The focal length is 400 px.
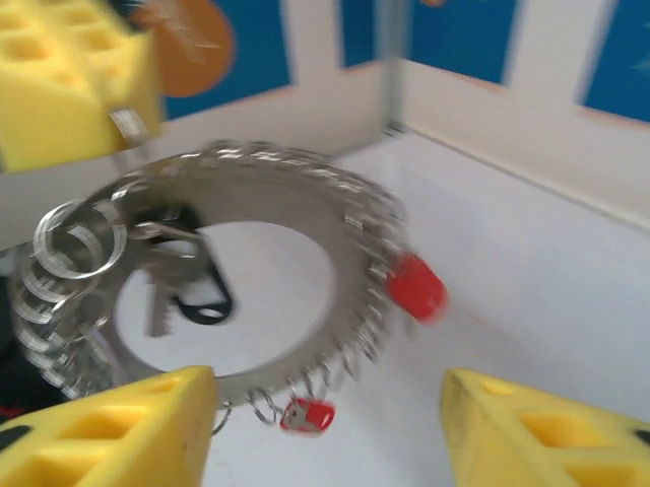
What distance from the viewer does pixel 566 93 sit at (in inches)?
23.38

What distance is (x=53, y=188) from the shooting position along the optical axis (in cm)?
62.8

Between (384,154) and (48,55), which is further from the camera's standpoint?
(384,154)

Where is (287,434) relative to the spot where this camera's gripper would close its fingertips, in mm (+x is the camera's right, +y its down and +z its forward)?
(-34, 144, 274)

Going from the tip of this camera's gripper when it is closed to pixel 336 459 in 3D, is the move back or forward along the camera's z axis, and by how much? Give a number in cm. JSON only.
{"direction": "forward", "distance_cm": 25.4}

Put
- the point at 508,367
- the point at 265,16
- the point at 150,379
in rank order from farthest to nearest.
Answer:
the point at 265,16
the point at 508,367
the point at 150,379

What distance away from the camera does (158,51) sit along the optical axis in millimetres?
612

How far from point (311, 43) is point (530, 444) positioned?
2.617 ft

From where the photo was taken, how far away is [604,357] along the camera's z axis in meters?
0.40

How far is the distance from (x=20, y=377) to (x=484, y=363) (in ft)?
1.53

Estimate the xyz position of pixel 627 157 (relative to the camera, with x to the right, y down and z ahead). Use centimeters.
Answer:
(43.1, -12.2, 56.0)

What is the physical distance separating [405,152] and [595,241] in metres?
0.37

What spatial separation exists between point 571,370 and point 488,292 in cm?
12.2

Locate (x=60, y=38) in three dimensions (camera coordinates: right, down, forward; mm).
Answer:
(-72, -56, 108)

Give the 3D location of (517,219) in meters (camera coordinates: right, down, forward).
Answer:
(0.289, -0.036, 0.590)

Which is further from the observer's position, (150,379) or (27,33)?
(27,33)

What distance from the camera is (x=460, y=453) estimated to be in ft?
0.27

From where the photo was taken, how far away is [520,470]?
0.06 meters

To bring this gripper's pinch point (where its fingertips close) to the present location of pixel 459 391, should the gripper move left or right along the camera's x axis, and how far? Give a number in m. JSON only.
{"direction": "right", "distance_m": 0.027}

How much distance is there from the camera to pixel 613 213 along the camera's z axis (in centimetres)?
59.9

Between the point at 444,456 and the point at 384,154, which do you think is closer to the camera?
the point at 444,456

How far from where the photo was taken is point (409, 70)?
84.6 centimetres

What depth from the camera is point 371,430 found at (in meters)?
0.37

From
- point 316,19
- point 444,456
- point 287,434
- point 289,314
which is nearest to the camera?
point 444,456

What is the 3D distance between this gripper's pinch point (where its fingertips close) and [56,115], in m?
0.10

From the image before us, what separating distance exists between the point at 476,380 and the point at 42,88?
0.12 meters

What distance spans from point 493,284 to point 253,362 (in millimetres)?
303
